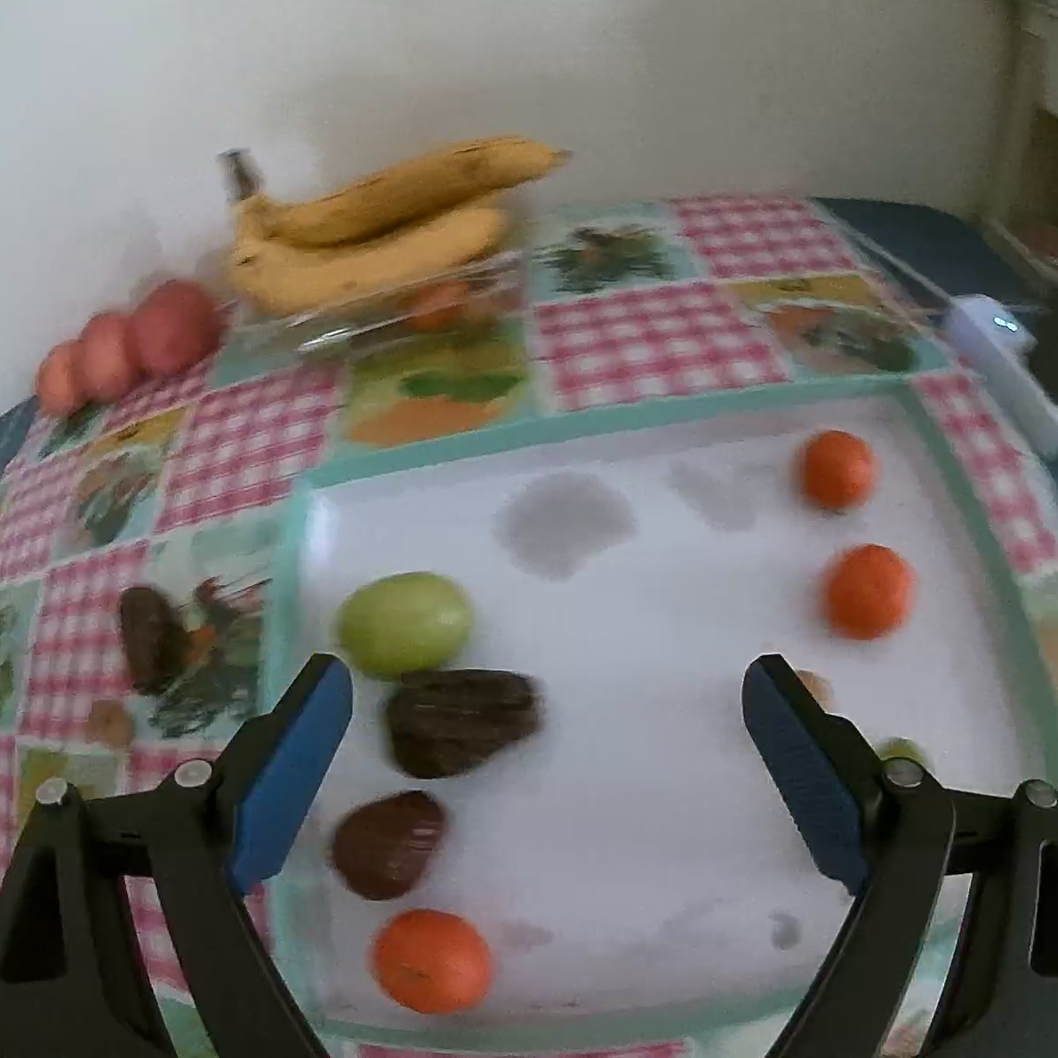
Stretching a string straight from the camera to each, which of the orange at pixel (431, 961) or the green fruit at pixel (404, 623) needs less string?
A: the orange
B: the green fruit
A
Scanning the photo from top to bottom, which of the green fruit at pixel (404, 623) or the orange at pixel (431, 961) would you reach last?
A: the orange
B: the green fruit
A
